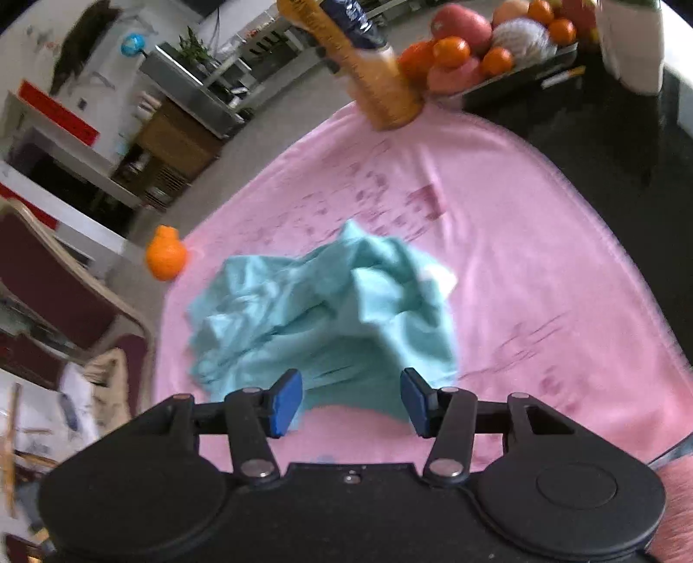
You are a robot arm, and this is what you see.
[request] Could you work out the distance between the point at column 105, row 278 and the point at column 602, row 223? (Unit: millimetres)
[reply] 4274 mm.
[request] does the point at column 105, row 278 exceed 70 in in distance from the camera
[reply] Yes.
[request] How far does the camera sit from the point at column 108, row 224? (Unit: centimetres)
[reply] 314.2 cm.
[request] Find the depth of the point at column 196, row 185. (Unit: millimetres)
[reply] 2118 mm.
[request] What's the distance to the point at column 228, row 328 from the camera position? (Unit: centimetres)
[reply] 42.8 cm.
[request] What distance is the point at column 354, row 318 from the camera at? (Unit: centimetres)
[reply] 28.8 cm.
